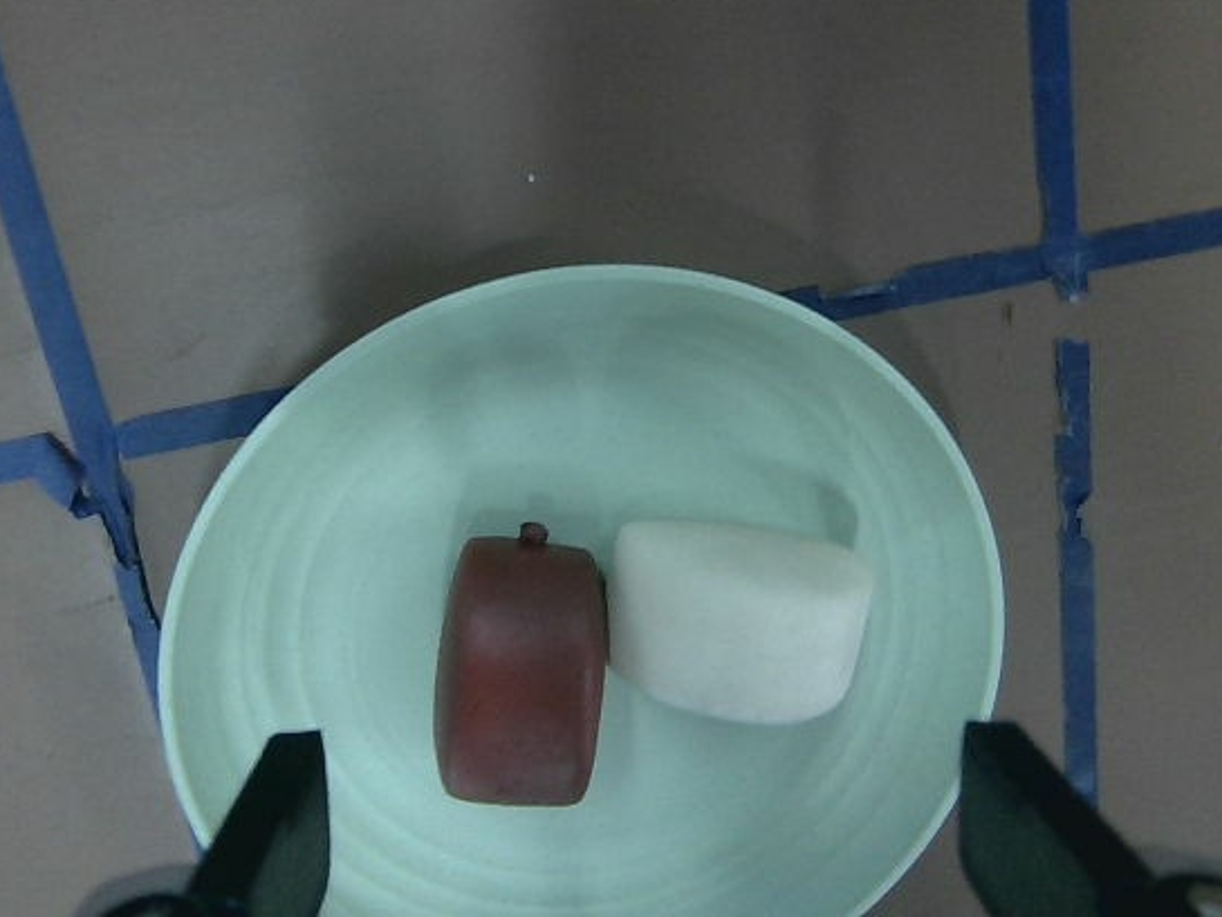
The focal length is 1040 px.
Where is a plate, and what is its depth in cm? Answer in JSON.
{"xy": [577, 400], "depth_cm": 24.9}
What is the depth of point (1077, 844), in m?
0.11
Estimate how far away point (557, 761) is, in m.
0.23
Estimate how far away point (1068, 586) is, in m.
0.28
